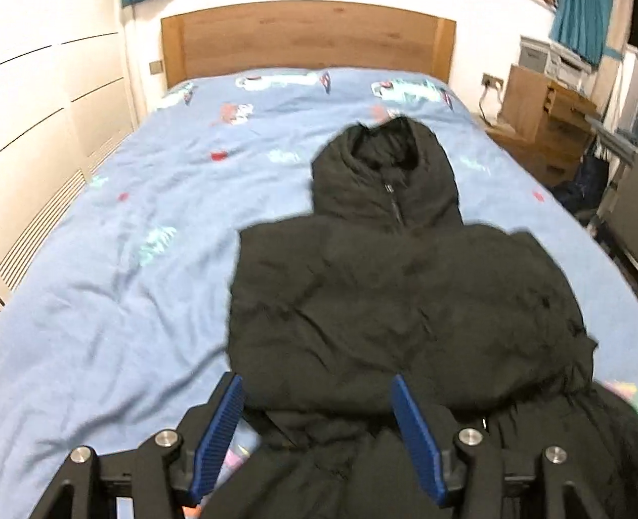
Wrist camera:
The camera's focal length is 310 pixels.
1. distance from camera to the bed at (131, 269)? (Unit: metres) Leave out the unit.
0.433
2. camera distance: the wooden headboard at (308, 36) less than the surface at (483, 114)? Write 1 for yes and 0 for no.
1
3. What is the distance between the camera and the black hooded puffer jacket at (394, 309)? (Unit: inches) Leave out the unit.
11.5
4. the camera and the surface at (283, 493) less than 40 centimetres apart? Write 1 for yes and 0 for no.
1
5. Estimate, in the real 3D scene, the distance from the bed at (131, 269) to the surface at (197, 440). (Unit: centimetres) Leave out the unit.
45.2
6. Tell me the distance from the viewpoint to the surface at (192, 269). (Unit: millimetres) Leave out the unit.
437
